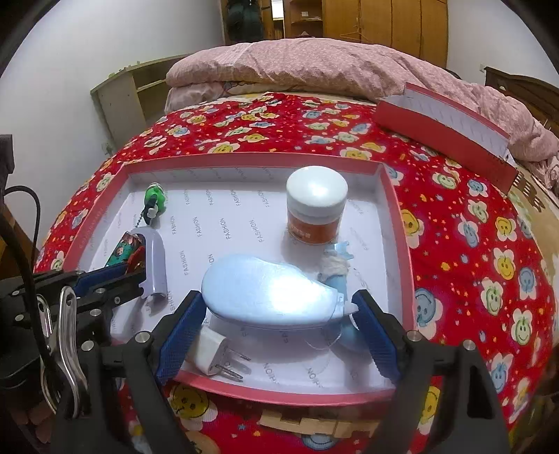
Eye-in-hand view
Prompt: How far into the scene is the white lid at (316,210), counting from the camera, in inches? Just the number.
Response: 5.0

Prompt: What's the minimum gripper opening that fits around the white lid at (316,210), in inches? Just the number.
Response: 1.5

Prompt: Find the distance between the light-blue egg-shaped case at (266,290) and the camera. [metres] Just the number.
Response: 0.107

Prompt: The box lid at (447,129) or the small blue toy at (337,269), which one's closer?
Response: small blue toy

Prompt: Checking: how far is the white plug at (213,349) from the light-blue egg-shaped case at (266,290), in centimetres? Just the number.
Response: 4.4

